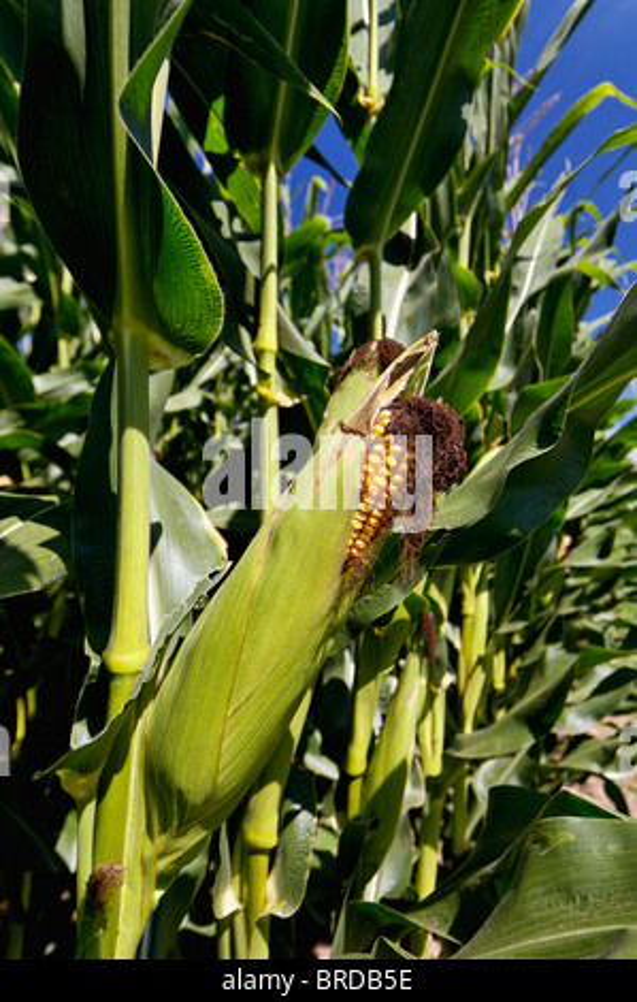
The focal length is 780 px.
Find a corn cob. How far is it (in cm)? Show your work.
Position in the image: (267, 632)
Edges: (160, 862), (429, 337)
Apparent size = √((429 − 160)² + (862 − 337)²) = 590 px
Real size ≈ 26.0 cm
Depth = focal length × real size ÷ apparent size = 780 × 26.0 ÷ 590 = 34.4 cm
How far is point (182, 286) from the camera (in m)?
0.356
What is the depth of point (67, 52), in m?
0.340
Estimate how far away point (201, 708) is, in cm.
33.7
